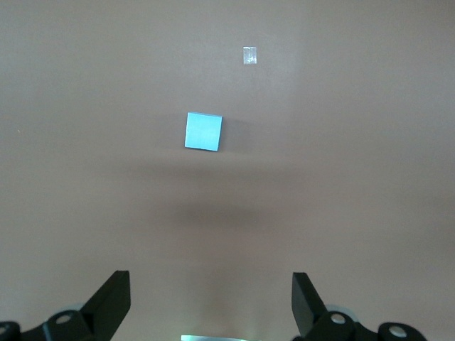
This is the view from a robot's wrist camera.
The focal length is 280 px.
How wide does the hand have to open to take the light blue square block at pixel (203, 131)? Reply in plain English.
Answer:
About 61 mm.
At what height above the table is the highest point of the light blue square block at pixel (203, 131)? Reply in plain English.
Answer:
It reaches 43 mm.
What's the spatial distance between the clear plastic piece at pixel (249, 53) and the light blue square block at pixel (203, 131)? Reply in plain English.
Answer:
Roughly 165 mm in a straight line.
